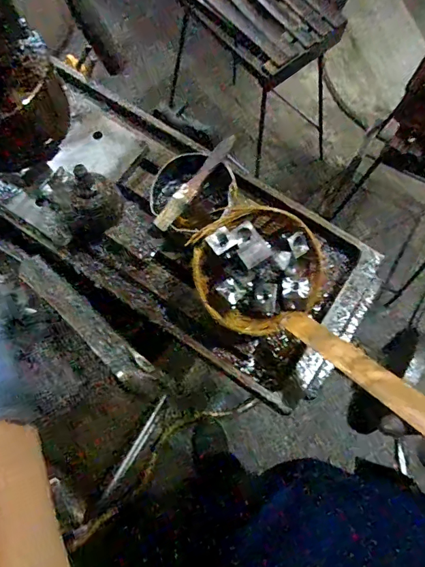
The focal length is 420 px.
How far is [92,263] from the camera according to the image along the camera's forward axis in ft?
1.76

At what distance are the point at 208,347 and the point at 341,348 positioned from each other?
17.5 centimetres

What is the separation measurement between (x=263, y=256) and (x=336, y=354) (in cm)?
12.0

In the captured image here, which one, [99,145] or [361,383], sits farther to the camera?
[99,145]

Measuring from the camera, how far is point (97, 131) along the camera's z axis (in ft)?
1.87

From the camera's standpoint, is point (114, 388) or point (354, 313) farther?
point (354, 313)

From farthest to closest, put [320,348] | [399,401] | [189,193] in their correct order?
[189,193] > [320,348] > [399,401]

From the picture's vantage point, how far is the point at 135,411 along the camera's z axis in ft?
1.48

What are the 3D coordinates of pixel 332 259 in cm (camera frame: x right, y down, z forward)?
(16.3, -3.3, 57.0)

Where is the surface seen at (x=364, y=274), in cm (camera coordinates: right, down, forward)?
(19.5, -1.2, 53.7)

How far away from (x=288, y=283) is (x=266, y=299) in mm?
29

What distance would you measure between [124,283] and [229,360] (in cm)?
16.5

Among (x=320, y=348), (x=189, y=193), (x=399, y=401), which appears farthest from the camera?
(x=189, y=193)

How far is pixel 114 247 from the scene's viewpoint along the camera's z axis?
0.54 meters

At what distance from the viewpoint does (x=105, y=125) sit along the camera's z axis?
573 millimetres

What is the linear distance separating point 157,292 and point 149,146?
218mm

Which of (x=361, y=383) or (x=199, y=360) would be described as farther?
(x=199, y=360)

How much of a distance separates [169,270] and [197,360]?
119 mm

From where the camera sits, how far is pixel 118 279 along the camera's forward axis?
53.7 centimetres

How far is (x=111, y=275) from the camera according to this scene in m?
0.54

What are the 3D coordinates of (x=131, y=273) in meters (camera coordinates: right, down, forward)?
(-0.104, -0.013, 0.535)

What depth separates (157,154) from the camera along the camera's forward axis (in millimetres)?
599

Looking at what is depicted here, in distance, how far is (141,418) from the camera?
451 mm
